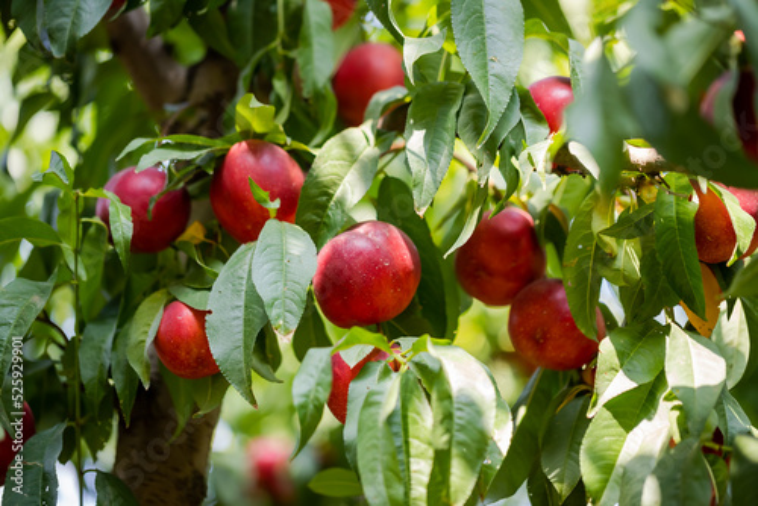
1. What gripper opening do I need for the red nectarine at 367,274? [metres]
0.063 meters
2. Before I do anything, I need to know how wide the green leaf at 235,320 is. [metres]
0.037 meters
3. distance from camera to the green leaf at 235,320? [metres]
0.721 meters
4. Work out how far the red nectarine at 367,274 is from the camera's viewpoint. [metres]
0.765 meters
